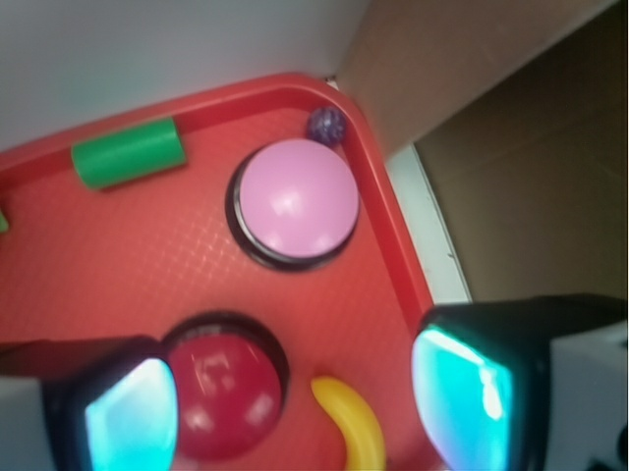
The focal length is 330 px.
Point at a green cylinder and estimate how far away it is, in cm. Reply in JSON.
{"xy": [129, 151], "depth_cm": 18.4}
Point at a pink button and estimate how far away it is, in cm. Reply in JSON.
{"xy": [294, 199], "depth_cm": 18.4}
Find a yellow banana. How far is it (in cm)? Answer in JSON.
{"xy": [353, 421], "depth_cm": 18.8}
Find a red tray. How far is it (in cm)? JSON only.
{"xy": [388, 227], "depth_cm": 21.8}
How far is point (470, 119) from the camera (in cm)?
19.4
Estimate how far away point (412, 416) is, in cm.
22.2
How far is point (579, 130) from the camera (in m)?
0.138
